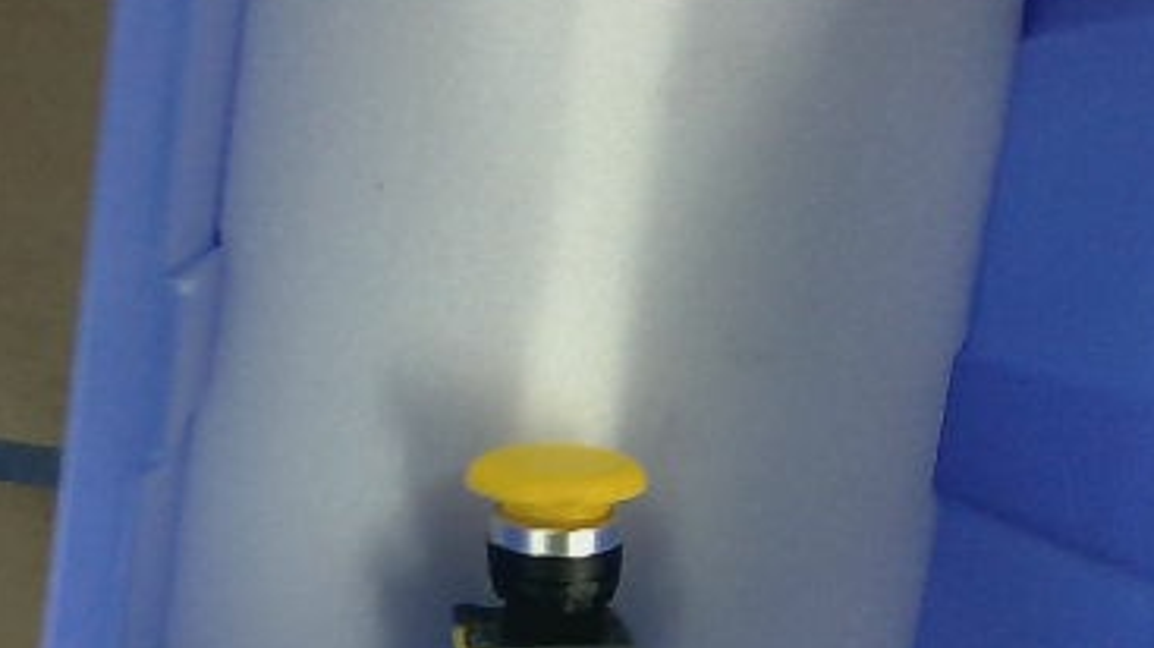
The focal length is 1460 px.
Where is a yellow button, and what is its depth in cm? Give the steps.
Position in the image: (542, 482)
Edges: (466, 486), (646, 486)
Size in the image = 646 − 466 = 180 px
Real size ≈ 3.8 cm
Depth = focal length × real size ÷ size in the image = 1460 × 3.8 ÷ 180 = 30.8 cm
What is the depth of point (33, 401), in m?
0.360
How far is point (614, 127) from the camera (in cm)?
32.9
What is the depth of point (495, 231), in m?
0.329
